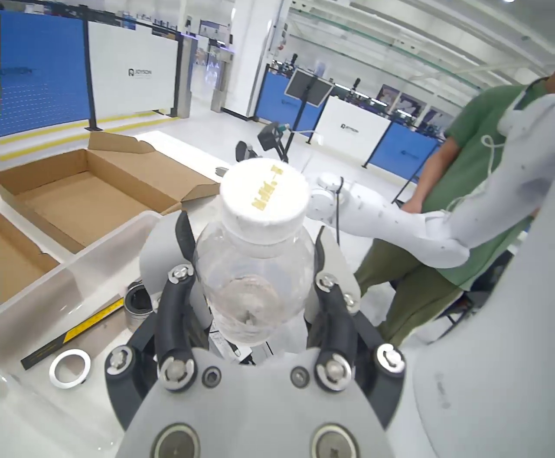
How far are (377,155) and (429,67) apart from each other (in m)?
2.16

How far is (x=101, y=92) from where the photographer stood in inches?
91.01

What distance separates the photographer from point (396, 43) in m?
3.92

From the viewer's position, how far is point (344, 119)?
410.2 centimetres

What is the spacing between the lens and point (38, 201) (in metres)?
0.43

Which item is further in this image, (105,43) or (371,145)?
(371,145)

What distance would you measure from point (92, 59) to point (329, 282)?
128.99 inches

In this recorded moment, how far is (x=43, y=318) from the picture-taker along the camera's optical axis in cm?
26.7

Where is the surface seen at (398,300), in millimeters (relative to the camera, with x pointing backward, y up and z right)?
(-926, -317, 621)

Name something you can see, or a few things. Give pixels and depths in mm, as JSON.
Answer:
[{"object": "round white cap", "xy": [264, 195], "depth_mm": 79}]

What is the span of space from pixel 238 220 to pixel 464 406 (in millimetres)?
317

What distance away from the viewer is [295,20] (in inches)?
164.60

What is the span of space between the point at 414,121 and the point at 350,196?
5227 mm

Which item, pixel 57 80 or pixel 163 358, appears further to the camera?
pixel 57 80

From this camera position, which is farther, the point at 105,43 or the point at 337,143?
the point at 337,143

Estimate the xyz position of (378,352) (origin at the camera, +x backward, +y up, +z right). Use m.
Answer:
(-0.072, -0.043, 0.041)

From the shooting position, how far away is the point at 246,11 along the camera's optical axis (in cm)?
364.5

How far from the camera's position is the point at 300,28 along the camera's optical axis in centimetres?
424.7
